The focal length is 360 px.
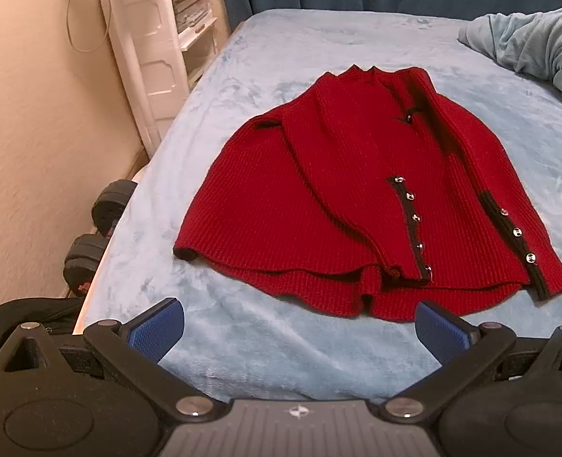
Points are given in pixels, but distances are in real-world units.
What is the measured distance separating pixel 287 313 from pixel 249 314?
4.1cm

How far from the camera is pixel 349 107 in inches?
24.76

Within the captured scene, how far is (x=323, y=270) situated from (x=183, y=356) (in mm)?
179

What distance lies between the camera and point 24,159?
0.716 m

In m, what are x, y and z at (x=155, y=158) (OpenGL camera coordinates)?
(-0.228, 0.125, -0.613)

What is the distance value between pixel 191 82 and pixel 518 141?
1071 millimetres

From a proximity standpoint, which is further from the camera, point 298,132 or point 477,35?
point 477,35

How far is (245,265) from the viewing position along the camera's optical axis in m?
0.411

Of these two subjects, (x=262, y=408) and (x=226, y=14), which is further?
(x=226, y=14)

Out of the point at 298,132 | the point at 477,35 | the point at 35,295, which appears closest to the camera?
the point at 298,132

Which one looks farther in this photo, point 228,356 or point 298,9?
point 298,9

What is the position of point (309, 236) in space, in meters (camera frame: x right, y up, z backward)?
(0.034, -0.009, -0.434)

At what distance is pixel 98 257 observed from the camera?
32.05 inches

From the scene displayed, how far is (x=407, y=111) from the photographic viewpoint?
0.632m

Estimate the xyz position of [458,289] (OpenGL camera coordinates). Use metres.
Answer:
(0.204, -0.072, -0.374)

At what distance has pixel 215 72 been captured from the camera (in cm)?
86.3

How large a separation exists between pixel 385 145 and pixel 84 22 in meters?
0.981

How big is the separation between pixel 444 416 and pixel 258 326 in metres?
0.324

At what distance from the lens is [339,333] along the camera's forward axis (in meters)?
0.362

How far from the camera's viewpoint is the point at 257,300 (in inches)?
15.30

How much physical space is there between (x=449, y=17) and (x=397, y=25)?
342 millimetres

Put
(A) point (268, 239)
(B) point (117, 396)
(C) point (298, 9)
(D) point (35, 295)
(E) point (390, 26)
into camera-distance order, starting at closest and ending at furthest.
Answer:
(B) point (117, 396), (A) point (268, 239), (D) point (35, 295), (E) point (390, 26), (C) point (298, 9)

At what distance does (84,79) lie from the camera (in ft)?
3.041
